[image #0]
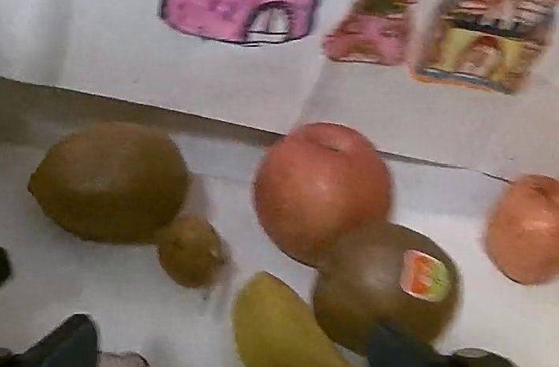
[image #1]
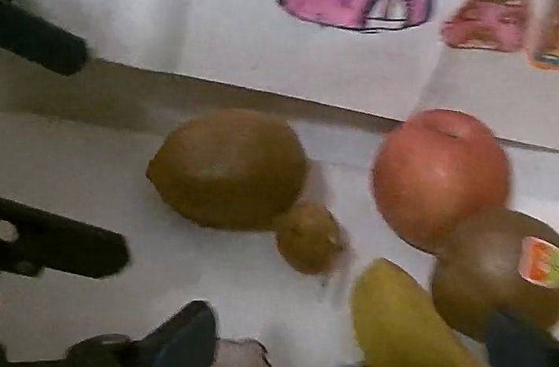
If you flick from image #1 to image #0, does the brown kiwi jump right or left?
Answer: left
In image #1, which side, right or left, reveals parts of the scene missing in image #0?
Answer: left
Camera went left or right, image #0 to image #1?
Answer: left
